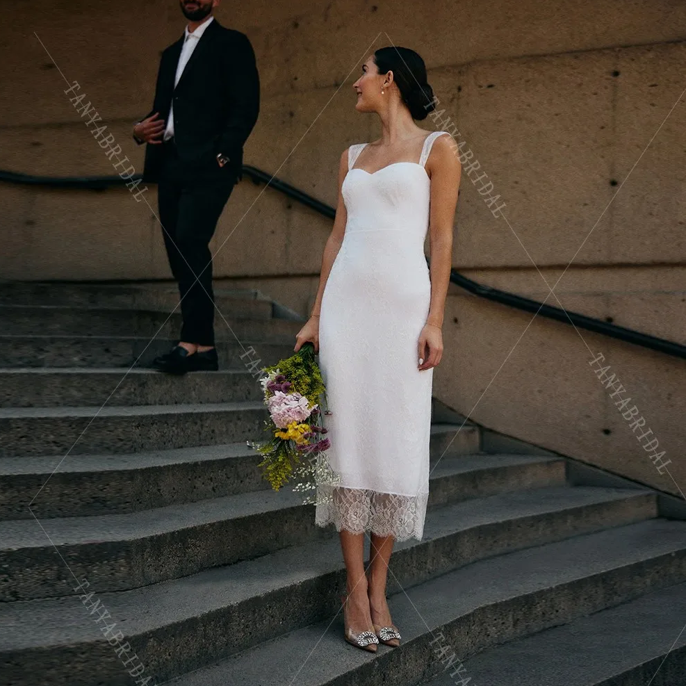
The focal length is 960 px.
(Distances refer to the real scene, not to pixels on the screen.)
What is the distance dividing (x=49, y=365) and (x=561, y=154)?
3.17 m

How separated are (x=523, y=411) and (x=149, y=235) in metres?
3.12

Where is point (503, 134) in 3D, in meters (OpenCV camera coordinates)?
(0.98, -1.27, 5.88)

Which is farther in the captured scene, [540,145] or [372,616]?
[540,145]

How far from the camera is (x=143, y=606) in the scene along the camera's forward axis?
9.54 ft

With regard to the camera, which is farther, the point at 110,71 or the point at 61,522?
the point at 110,71

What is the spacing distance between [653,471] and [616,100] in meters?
2.14

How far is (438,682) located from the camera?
11.3 ft

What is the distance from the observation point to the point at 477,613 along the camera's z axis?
368cm

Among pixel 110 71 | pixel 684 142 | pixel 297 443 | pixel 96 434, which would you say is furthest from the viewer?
pixel 110 71

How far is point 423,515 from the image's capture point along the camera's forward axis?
10.7ft

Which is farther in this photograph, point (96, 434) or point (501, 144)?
point (501, 144)

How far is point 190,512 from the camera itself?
3474mm

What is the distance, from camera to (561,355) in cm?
566

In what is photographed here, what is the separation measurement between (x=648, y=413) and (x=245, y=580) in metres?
3.01

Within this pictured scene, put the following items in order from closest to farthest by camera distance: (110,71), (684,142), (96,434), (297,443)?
1. (297,443)
2. (96,434)
3. (684,142)
4. (110,71)

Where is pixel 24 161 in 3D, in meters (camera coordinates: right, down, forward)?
(-2.42, -1.38, 7.29)

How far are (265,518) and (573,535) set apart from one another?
82.0 inches

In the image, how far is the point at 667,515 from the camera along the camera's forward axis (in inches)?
214

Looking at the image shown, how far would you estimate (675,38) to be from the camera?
540 cm

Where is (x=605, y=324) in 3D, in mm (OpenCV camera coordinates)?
(1481, -102, 5417)

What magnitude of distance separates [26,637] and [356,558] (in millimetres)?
1109

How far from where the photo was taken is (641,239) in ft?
17.9
